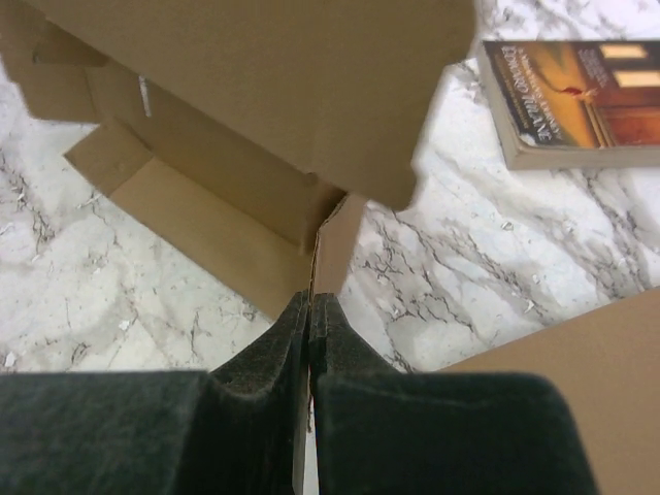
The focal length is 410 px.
the book @ [575, 103] forward distance from tips along the gripper's axis = 20.3 cm
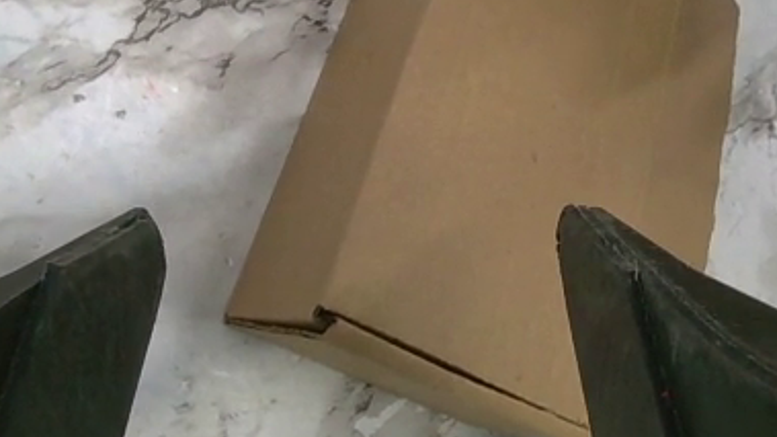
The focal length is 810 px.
the cardboard box @ [529, 62] forward distance from tips along the gripper's axis = 7.3 cm
